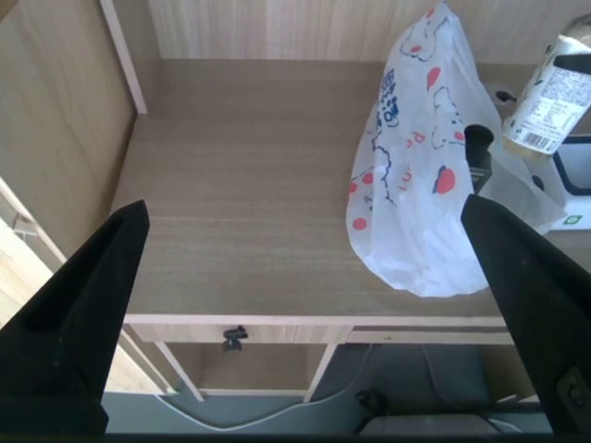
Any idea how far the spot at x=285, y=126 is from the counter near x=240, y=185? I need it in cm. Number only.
13
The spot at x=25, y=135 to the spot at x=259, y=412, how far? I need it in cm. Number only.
90
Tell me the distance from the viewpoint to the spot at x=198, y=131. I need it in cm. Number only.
61
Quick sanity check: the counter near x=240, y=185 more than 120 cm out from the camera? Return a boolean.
false
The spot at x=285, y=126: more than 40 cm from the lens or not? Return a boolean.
true
